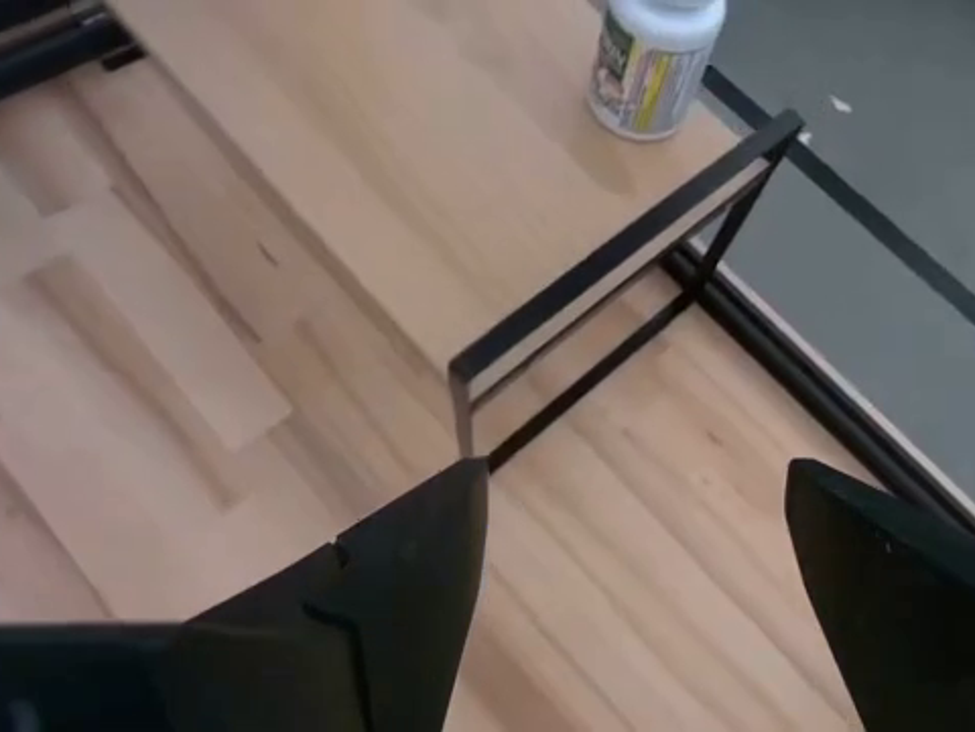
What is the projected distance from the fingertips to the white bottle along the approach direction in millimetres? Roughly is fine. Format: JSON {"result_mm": 198}
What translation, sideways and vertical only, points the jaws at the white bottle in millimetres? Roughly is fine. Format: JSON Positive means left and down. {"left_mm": -20, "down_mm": -90}
